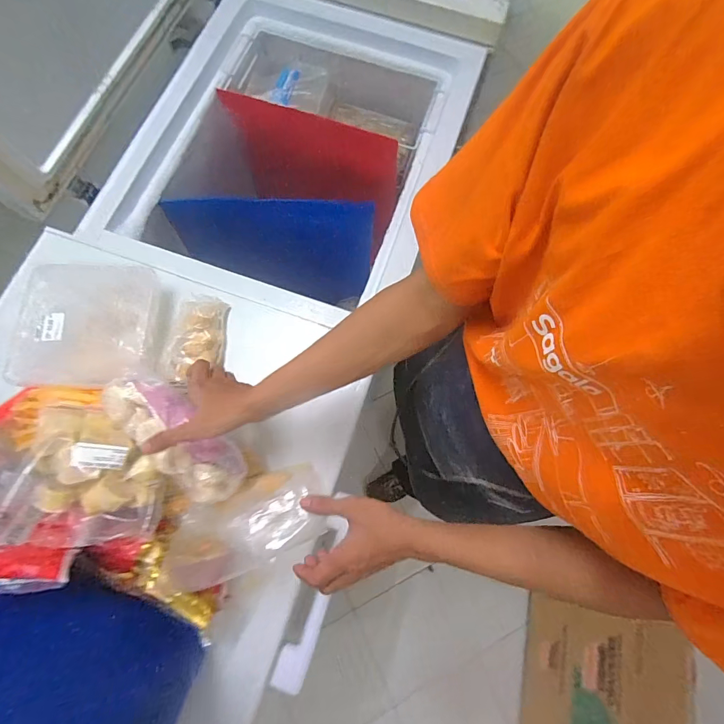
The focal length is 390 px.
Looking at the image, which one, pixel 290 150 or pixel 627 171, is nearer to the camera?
pixel 627 171

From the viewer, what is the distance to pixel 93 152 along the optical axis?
79.6 centimetres

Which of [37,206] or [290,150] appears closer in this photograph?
[37,206]

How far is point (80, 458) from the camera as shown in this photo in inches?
20.43

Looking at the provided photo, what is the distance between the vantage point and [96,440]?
54.4cm

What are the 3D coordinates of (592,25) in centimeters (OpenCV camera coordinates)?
(12.8, -18.7, 20.5)

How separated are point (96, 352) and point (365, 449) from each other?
92.3 cm

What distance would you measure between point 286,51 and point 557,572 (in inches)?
49.72

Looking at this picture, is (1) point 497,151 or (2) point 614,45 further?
(1) point 497,151

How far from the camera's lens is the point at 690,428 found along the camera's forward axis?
217 mm

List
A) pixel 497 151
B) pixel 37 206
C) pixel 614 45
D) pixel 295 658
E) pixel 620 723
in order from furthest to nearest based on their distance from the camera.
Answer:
pixel 620 723
pixel 37 206
pixel 295 658
pixel 497 151
pixel 614 45

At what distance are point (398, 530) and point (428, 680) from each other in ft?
4.403

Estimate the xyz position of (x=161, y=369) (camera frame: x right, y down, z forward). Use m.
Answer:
(-0.318, 0.010, 0.627)

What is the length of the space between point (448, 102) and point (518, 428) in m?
0.890

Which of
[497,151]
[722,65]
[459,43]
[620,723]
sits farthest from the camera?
[620,723]

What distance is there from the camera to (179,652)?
542mm

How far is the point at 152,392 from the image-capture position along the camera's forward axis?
54.3 cm

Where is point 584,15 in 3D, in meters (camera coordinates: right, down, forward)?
(0.132, -0.206, 0.220)

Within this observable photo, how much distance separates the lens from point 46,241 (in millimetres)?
706

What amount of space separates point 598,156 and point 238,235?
0.854 m

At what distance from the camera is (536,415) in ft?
1.199

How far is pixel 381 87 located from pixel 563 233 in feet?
3.270

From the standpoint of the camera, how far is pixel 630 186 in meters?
0.207
